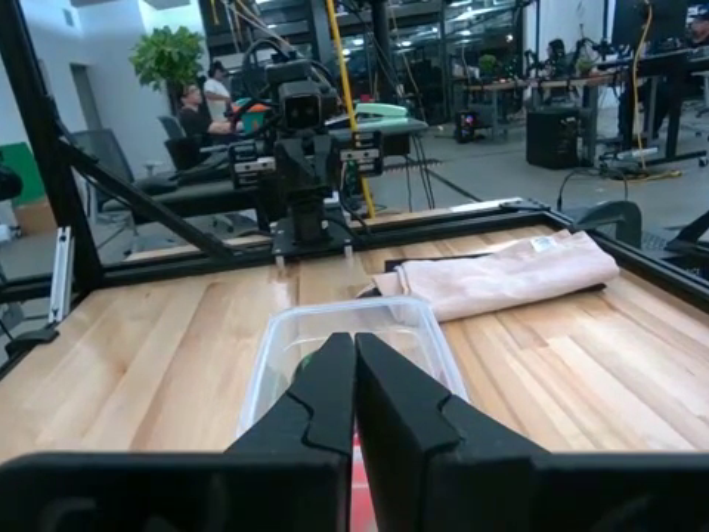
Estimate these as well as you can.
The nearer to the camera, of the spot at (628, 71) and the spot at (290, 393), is the spot at (290, 393).
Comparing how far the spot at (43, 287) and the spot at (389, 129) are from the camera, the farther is the spot at (389, 129).
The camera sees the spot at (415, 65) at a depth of 512.2 cm.
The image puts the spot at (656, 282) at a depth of 54.2 cm.
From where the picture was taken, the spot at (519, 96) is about 523.2 cm away.
